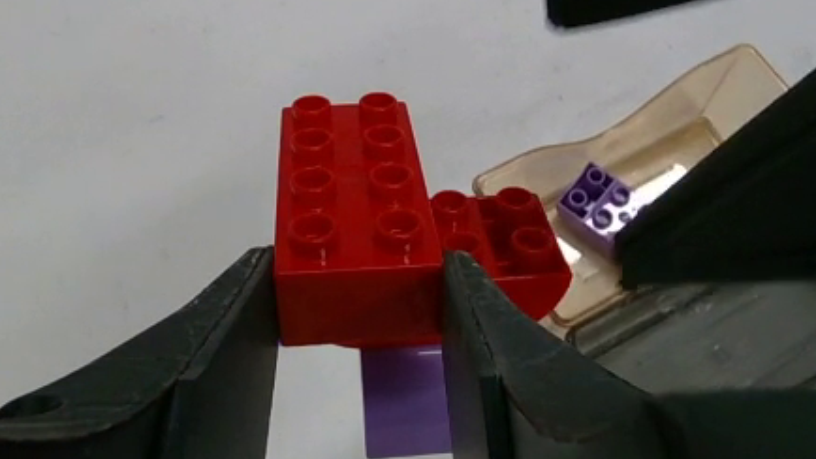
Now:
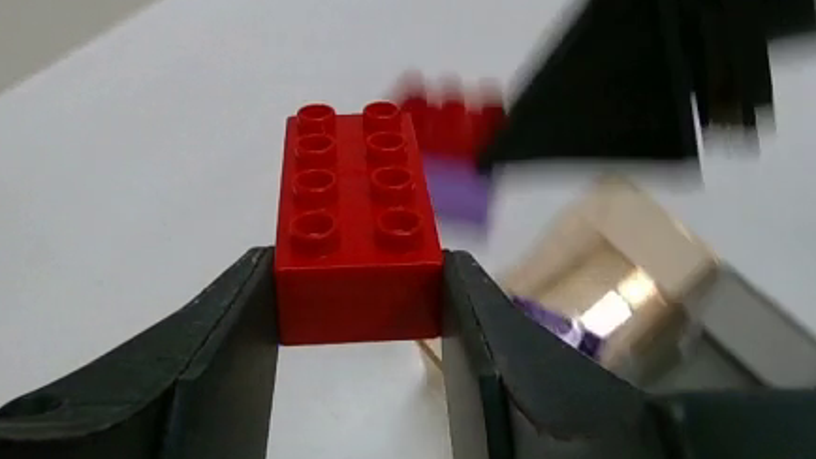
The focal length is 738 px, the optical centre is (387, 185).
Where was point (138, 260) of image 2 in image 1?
[176, 50]
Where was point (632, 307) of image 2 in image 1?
hidden
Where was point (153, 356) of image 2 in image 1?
on the gripper
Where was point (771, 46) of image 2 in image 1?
moved
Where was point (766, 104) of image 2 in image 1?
moved
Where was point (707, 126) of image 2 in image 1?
moved
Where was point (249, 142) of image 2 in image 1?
out of view
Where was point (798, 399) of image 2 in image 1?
on the gripper
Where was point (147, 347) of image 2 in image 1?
on the gripper
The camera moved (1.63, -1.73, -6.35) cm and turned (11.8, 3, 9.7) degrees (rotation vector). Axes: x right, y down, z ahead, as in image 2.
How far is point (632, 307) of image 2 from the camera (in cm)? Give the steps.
Same point in image 1: hidden, so can't triangulate
Estimated depth: about 46.2 cm
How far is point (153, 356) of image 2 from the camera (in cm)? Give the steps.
Same point in image 1: it moves with the camera, so can't triangulate
Estimated depth: about 9.1 cm
